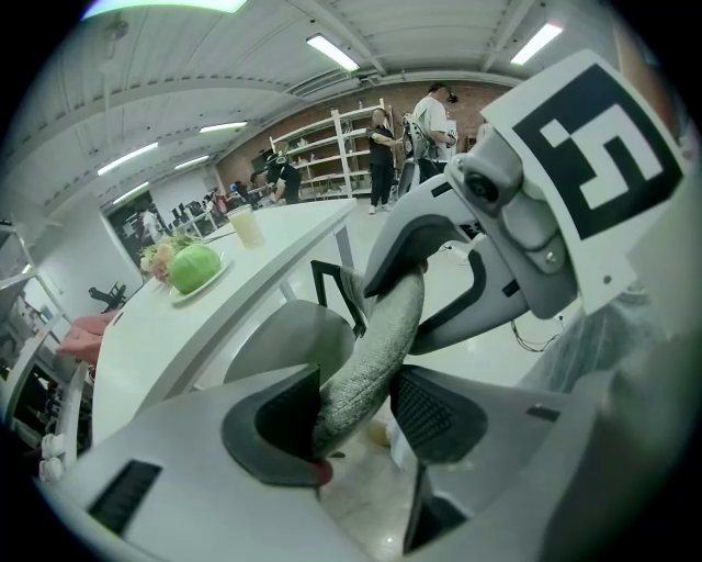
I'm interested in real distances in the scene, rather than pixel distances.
Estimate the distance that separates the point at (359, 178) and the point at (369, 195). Reply in plain English.
roughly 55 centimetres

Find the depth of the point at (359, 178). Reply in plain English.
The camera is 357 centimetres from the point at (359, 178).

Estimate how far the point at (353, 258) lies from the point at (464, 177) in the physical scene. Reply in plain English.
Straight line: 54 centimetres.

What's the camera's distance to the point at (500, 339)? Reply in plain English.
78 centimetres.

Given the point at (353, 258) and the point at (369, 195), return the one closer to the camera. Reply in plain English.
Pretty sure it's the point at (353, 258).

Distance of the point at (464, 177) from the lens? Reply in plain English.
It's about 7 centimetres away.

Measure how far the point at (500, 339) and the point at (318, 134) are from each other. Reply in plain English.
Straight line: 487 centimetres.

How far is the point at (249, 148) from where the picture was taken? Reply in plain English.
It's about 349 centimetres away.

